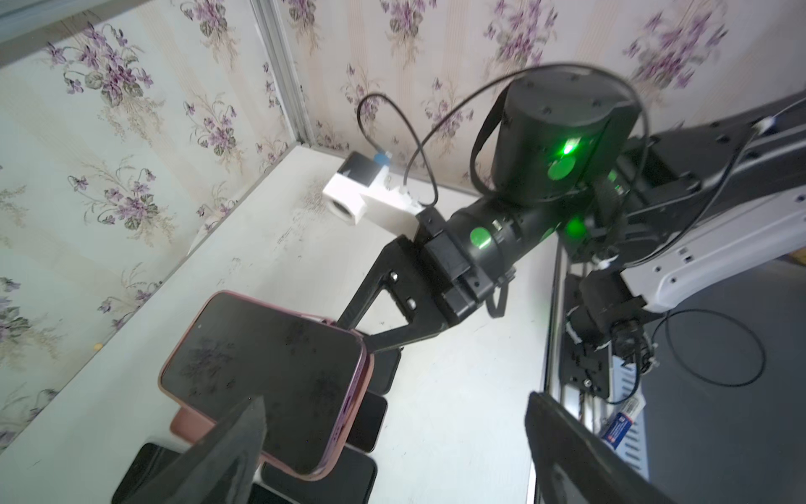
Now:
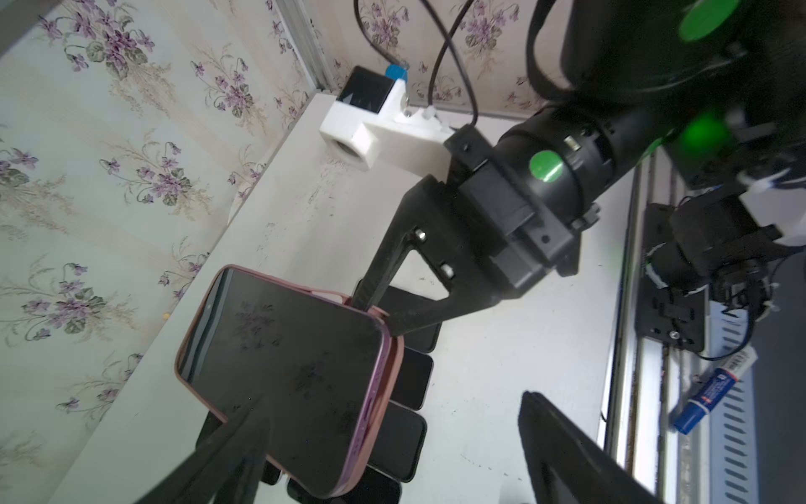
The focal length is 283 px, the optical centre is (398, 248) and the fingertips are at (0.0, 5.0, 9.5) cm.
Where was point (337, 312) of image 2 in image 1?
[325, 331]
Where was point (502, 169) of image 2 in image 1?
[452, 237]
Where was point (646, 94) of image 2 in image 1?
[537, 203]
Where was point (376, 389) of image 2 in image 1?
[353, 390]
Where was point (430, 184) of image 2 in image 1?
[403, 241]
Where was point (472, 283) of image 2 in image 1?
[428, 313]
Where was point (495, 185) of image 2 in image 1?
[447, 247]
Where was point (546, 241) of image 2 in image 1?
[477, 285]
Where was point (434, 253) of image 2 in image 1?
[402, 290]
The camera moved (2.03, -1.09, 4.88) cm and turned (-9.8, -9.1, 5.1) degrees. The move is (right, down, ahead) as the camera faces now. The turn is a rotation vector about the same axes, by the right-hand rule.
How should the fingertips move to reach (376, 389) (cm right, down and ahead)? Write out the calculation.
Match in image 1: (353, 390)
Lens distortion: small
Corrected for the turn = (353, 390) rotated by (9.8, 9.1, -5.1) degrees = (410, 334)
Disparity in y = 334 - 389 = -55 px
Pixels from centre = 334 - 248 = 86 px
Depth = (focal length * move down - pixels from centre * move ahead) / disparity = (283 * (-1.09) - 86 * 4.88) / (-55) = (-308.47 - 419.68) / (-55) = -728.15 / (-55) = 13.2 cm
Right of the camera ≈ -1.0 cm
Down from the camera ≈ 6.1 cm
Offset = (right, down, depth) - fingertips = (-1.0, 6.1, 13.2) - (0.0, 5.0, 9.5) = (-1.0, 1.1, 3.7) cm
Would the fingertips close on that exact spot? no
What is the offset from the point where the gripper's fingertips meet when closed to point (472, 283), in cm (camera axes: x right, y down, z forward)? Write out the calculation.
Match in image 1: (428, 313)
Lens distortion: small, but non-square pixels can throw off triangulation
Depth by eye ≈ 13.1 cm
Right of the camera = (x - centre x) * depth / focal length = (472 - 398) * 13.1 / 283 = 3.4 cm
Down from the camera = (y - centre y) * depth / focal length = (283 - 248) * 13.1 / 283 = 1.6 cm
Offset = (right, down, depth) - fingertips = (3.4, 1.6, 13.1) - (0.0, 5.0, 9.5) = (3.4, -3.4, 3.6) cm
Would the fingertips close on that exact spot? no
